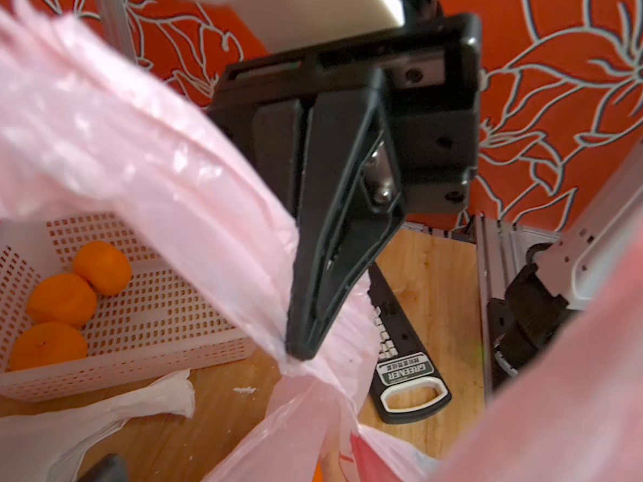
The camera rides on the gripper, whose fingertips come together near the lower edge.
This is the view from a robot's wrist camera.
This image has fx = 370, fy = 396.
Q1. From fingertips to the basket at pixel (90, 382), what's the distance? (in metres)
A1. Right now, the basket at pixel (90, 382) is 0.412 metres from the gripper tips.

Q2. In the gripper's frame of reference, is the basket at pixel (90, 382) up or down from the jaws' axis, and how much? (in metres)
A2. The up/down move of the end effector in its own frame that lines it up with the basket at pixel (90, 382) is 0.216 metres down.

